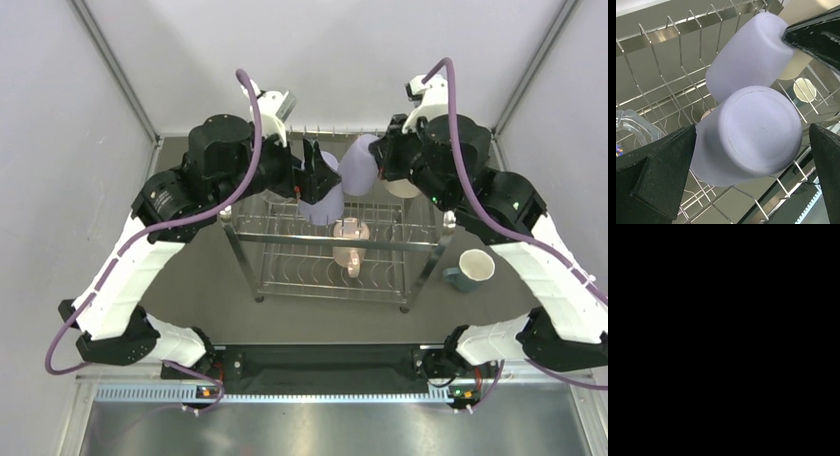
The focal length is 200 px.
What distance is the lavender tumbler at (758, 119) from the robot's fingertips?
0.02 m

